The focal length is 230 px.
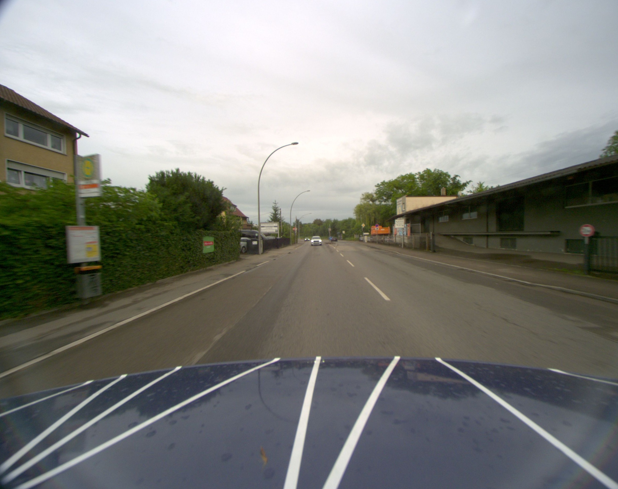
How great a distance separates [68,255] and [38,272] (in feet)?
1.76

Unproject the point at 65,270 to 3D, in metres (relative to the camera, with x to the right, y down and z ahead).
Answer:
(-5.32, 0.57, 5.37)

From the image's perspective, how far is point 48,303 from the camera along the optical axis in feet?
17.4

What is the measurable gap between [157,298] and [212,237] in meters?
5.87

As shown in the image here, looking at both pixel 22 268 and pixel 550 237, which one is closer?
pixel 22 268

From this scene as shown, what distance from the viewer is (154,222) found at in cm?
831

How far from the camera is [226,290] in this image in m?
7.86

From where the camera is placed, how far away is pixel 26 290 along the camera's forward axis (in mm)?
4876

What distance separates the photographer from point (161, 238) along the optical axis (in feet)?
27.7

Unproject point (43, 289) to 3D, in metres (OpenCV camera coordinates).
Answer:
(-5.54, 0.94, 5.14)

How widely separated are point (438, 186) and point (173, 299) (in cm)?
4664

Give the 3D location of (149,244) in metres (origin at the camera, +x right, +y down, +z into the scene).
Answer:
(-5.25, 0.00, 7.93)

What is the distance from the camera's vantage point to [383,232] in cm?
4363

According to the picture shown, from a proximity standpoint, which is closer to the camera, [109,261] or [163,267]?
[109,261]

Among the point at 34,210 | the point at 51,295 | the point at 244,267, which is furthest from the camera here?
the point at 244,267

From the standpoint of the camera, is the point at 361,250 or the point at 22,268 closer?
the point at 22,268

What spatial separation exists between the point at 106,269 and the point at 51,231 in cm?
154

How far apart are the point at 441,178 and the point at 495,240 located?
92.7 ft

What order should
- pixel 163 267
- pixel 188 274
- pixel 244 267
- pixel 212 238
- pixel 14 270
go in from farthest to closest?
pixel 244 267 → pixel 212 238 → pixel 188 274 → pixel 163 267 → pixel 14 270

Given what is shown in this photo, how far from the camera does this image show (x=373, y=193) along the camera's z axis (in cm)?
5645

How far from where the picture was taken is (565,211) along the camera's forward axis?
1284 cm

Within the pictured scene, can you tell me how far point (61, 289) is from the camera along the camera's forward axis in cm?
552

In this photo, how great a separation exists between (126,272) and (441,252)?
2036 centimetres
